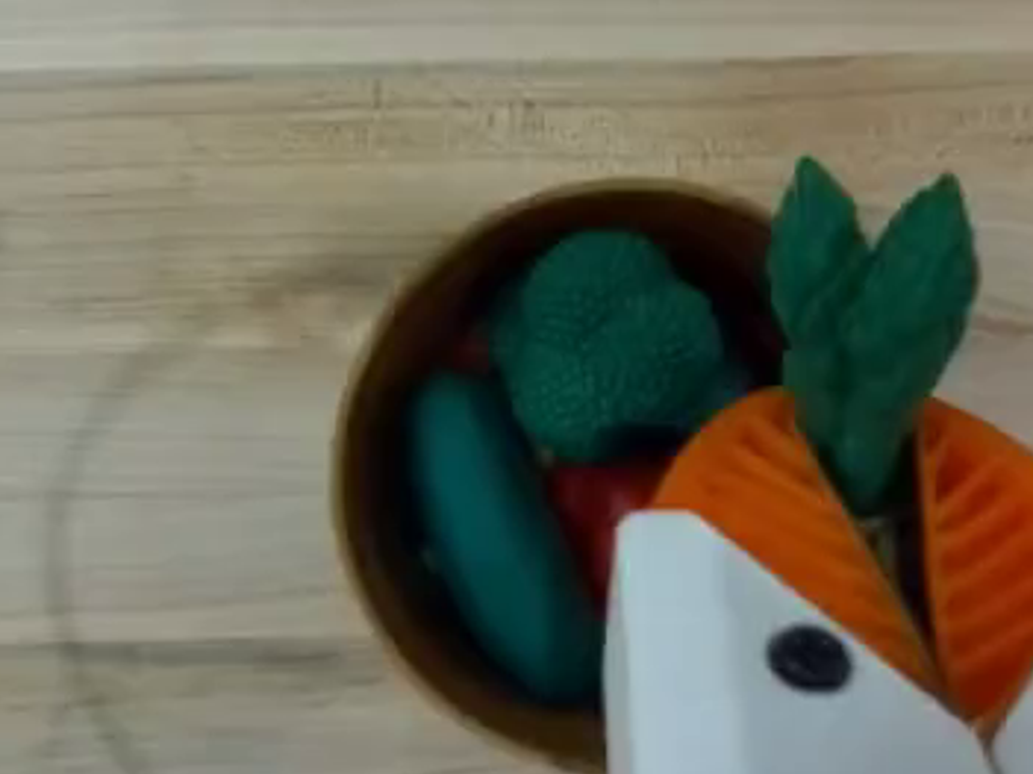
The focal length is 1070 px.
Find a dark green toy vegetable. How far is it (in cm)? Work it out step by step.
Location: (619, 372)
Opposite edges: (509, 395), (704, 298)
Size in the image = √((704 - 509)² + (395 - 298)²) = 218 px
Actual size ≈ 5.8 cm
Distance = focal length · actual size / size in the image = 1070 · 5.8 / 218 = 28.5 cm
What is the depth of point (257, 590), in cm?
32.3
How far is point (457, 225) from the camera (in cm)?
33.5
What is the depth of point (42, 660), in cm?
32.0
